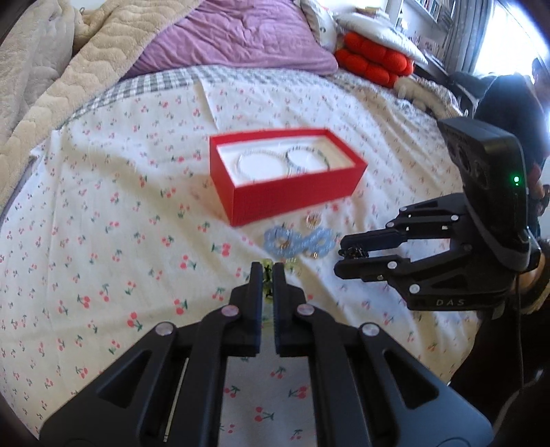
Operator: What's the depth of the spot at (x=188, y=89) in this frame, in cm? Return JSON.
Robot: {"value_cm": 33.1}
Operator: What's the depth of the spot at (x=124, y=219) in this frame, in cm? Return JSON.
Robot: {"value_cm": 19.5}
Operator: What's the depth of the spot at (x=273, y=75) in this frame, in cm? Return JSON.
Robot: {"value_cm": 47.7}
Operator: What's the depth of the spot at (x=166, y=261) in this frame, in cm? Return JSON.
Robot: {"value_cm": 18.0}
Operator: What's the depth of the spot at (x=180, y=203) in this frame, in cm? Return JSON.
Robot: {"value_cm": 20.8}
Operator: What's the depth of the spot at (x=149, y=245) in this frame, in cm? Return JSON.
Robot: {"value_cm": 18.5}
